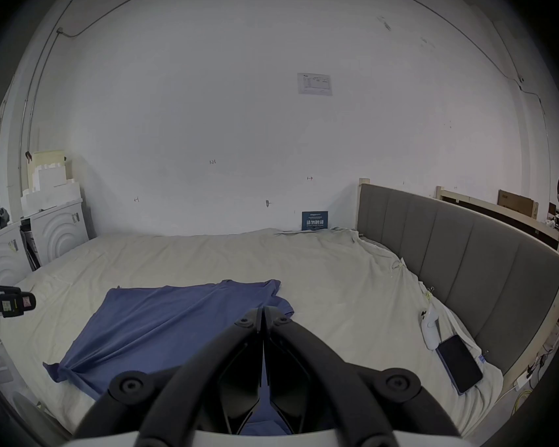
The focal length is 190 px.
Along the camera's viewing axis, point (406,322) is 0.393m out.
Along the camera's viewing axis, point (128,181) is 1.070m out.
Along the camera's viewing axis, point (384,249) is 0.741m out.
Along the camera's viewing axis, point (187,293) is 0.541m out.
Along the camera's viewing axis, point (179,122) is 0.998m out.
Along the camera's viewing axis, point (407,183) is 1.199m out.
